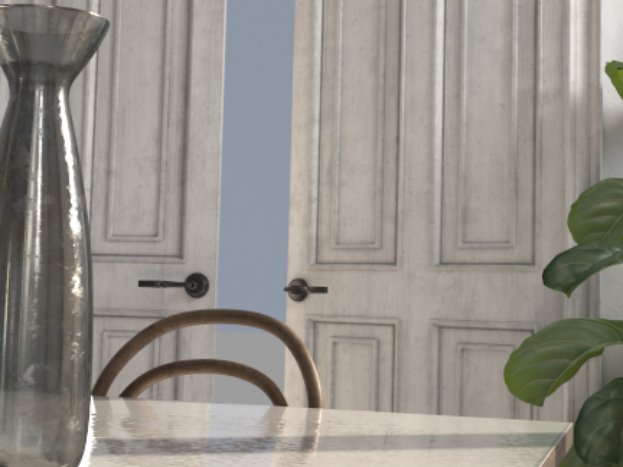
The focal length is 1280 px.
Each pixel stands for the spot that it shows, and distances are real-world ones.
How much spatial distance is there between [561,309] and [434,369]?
1.56 ft

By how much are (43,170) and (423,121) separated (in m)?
3.15

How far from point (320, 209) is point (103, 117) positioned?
80 centimetres

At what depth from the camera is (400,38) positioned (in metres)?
4.21

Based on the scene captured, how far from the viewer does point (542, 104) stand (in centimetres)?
385

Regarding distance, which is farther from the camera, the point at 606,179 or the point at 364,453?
the point at 606,179

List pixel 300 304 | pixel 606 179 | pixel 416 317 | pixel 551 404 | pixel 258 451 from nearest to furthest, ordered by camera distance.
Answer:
pixel 258 451
pixel 606 179
pixel 551 404
pixel 416 317
pixel 300 304

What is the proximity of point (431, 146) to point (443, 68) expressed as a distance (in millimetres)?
255

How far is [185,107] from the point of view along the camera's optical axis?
4139 mm

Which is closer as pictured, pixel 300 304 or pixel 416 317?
pixel 416 317

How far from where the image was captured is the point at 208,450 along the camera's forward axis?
1.28 meters

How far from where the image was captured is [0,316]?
101cm

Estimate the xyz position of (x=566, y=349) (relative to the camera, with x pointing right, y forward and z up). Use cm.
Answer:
(68, 351, -31)

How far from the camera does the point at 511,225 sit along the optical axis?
12.8 ft

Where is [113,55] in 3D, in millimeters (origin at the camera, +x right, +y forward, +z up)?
(-661, 4216, 594)

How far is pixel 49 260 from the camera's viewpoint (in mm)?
1018

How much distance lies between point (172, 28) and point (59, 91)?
10.4 feet

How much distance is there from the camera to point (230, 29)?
44926mm

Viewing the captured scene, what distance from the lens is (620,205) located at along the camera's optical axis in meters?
3.53

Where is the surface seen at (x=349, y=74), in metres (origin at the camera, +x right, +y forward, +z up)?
(0.13, 4.32, 0.54)

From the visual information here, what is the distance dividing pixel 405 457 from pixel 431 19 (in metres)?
2.98

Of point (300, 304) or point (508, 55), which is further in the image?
point (300, 304)

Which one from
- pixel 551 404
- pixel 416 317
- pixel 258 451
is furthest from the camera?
pixel 416 317
